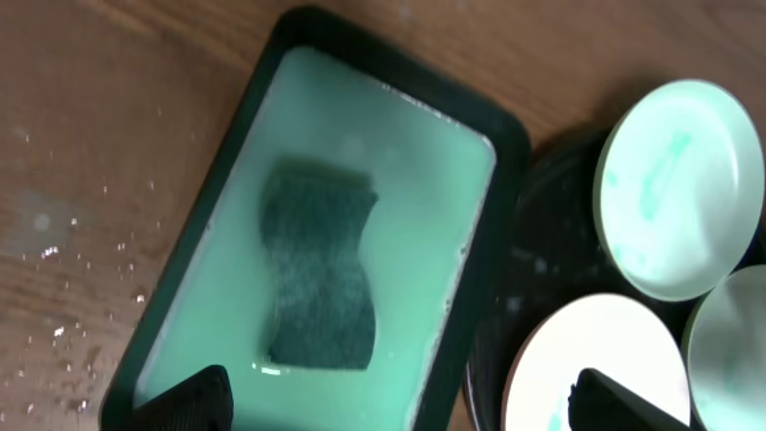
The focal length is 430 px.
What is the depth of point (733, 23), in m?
0.462
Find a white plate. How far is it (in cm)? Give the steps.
Location: (682, 171)
Opposite edges: (661, 299), (697, 81)
Span in the image = sqrt((697 - 661)**2 + (299 - 81)**2) = 221 px
Actual span ~ 18.7 cm
Distance from the camera = focal length * actual span / span in the image = 430 * 18.7 / 221 = 36.4 cm
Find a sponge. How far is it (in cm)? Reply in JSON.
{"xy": [317, 205], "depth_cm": 26.0}
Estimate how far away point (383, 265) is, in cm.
29.6
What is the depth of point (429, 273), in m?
0.307
